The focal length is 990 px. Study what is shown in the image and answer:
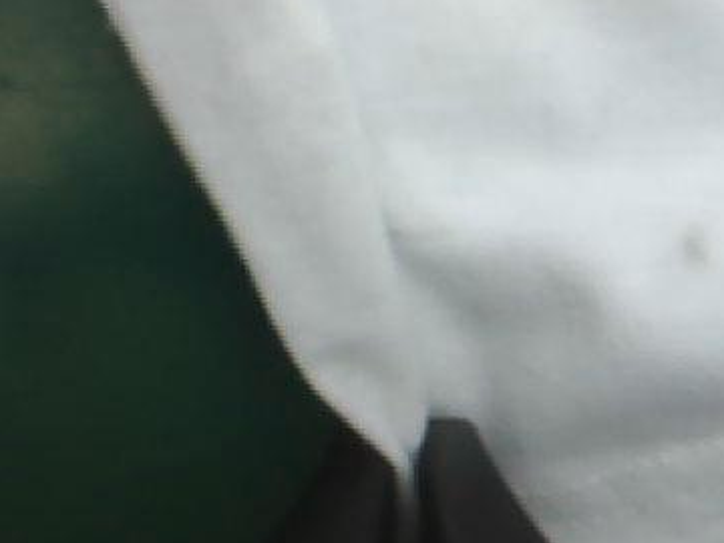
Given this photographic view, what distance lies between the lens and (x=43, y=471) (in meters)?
0.117

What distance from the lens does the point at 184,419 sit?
113 millimetres

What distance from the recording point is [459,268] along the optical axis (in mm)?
102

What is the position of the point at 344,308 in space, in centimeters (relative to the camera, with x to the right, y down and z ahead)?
(-0.2, 0.4, 10.5)

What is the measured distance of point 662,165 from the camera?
10.3 centimetres

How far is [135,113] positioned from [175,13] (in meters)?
0.011

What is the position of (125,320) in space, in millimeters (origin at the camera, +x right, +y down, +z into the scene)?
(-25, 5, 108)

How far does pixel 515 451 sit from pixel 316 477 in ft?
0.081

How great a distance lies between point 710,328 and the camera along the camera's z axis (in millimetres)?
103

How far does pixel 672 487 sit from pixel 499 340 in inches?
1.07

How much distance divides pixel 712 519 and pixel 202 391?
0.059 m

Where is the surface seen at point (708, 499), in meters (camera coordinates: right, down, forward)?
(0.039, 0.026, 0.113)

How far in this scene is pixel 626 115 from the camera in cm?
10.1

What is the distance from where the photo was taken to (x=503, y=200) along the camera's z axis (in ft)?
0.332

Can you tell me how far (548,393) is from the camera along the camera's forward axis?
0.354ft

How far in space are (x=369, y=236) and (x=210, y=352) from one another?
2.2cm

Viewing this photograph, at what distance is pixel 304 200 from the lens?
100mm

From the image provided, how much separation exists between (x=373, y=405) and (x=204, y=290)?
0.072ft
